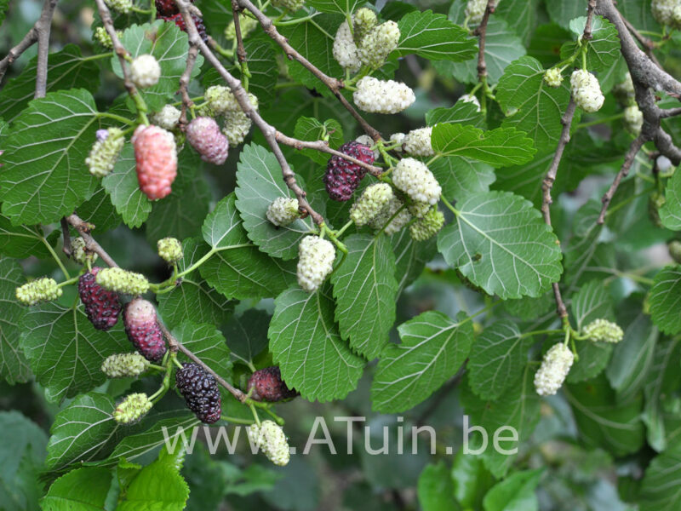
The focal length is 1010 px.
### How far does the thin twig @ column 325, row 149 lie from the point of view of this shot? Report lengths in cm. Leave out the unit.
35.7

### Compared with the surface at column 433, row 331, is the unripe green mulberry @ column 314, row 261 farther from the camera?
No

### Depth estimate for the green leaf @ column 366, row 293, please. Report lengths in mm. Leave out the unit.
384

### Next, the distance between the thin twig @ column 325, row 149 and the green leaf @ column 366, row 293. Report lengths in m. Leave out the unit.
0.061

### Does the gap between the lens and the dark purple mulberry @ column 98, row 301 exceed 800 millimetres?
No

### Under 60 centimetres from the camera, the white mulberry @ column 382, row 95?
Yes

